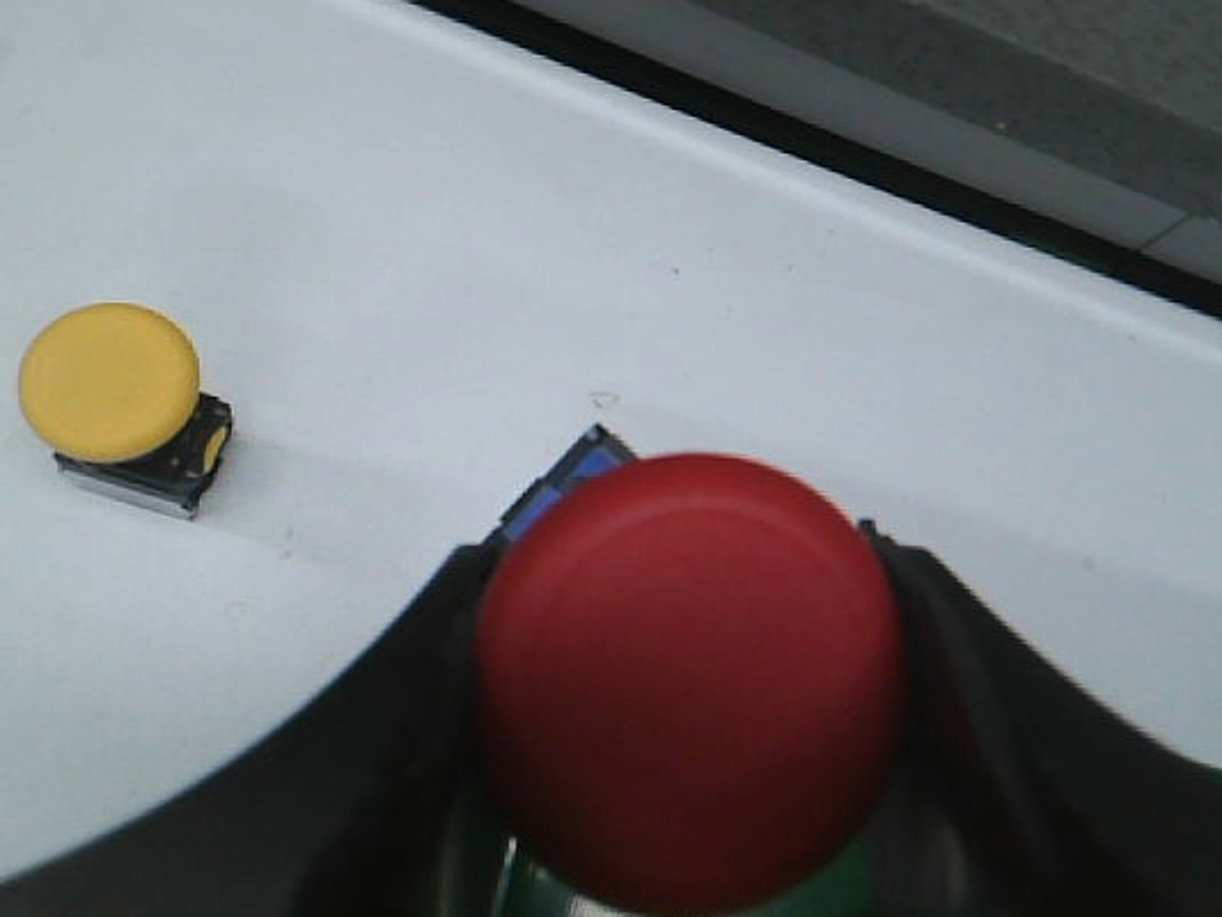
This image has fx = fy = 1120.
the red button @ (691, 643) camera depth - 10 centimetres
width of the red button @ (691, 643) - 4 centimetres
